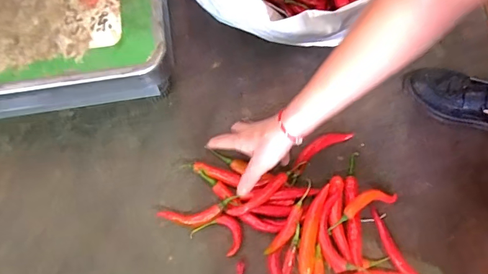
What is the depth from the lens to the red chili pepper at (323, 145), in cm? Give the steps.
Opposite edges: (293, 166), (353, 133)
Physical span across the line of sight ≈ 10.7 cm
Span in pixels = sqrt((353 - 293)^2 + (166 - 133)^2) = 68 px
Focal length ≈ 390 px
Distance from the camera = focal length * physical span / span in pixels = 390 * 10.7 / 68 = 61.4 cm
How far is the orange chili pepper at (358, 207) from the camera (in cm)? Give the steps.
Opposite edges: (328, 228), (397, 196)
Physical span across the line of sight ≈ 11.0 cm
Span in pixels = sqrt((397 - 328)^2 + (228 - 196)^2) = 76 px
Distance from the camera = focal length * physical span / span in pixels = 390 * 11.0 / 76 = 56.4 cm
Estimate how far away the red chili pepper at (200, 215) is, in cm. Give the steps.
Opposite edges: (157, 214), (239, 197)
Physical span across the line of sight ≈ 12.0 cm
Span in pixels = sqrt((239 - 157)^2 + (214 - 197)^2) = 84 px
Distance from the camera = focal length * physical span / span in pixels = 390 * 12.0 / 84 = 55.7 cm
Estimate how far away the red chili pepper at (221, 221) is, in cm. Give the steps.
Opposite edges: (193, 229), (236, 253)
Physical span across the line of sight ≈ 7.1 cm
Span in pixels = sqrt((236 - 193)^2 + (253 - 229)^2) = 49 px
Distance from the camera = focal length * physical span / span in pixels = 390 * 7.1 / 49 = 56.5 cm
